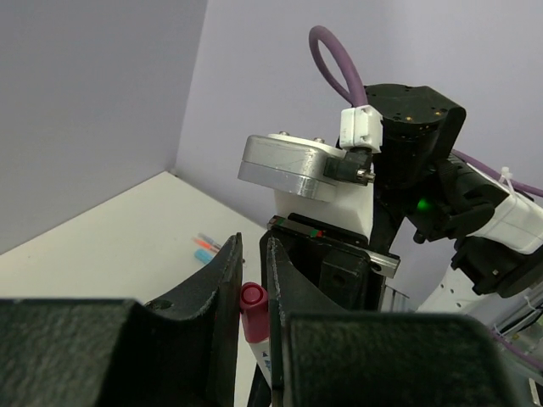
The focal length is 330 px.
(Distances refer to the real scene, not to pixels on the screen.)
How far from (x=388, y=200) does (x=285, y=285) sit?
179 mm

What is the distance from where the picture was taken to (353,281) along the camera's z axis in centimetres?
16.8

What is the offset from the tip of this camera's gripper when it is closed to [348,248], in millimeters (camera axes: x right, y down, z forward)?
(48, 5, 30)

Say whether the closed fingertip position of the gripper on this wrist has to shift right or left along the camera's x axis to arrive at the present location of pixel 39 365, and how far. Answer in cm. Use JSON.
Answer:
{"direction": "left", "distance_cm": 1.6}

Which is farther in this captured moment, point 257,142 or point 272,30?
point 272,30

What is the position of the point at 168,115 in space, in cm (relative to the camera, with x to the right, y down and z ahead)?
(-27.5, -24.3, 89.4)

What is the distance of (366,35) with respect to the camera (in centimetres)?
69.8

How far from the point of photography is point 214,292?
85 mm

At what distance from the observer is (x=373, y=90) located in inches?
8.89

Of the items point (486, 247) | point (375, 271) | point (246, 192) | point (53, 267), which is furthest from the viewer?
point (246, 192)

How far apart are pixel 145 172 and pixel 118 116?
0.754 feet

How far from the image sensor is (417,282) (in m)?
0.895

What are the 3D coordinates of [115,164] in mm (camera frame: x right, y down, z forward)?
(-375, -99, 803)

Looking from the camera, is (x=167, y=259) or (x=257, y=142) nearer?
(x=257, y=142)

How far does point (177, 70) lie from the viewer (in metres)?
0.831

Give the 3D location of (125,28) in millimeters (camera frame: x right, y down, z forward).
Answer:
(-275, -338, 626)

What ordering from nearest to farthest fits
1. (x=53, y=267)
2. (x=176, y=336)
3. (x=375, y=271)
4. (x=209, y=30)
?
(x=176, y=336) → (x=375, y=271) → (x=53, y=267) → (x=209, y=30)

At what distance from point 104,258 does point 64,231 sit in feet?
0.377

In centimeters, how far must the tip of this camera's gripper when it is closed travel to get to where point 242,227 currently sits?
78.3

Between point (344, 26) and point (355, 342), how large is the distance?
797mm

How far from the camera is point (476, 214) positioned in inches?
10.09

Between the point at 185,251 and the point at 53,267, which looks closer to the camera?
the point at 53,267

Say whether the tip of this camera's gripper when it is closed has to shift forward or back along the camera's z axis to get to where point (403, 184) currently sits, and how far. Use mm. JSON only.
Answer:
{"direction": "forward", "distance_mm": 79}

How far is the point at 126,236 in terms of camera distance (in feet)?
2.524

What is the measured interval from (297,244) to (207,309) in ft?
0.401

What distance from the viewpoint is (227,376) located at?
9.1cm

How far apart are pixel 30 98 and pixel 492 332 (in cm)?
112.5
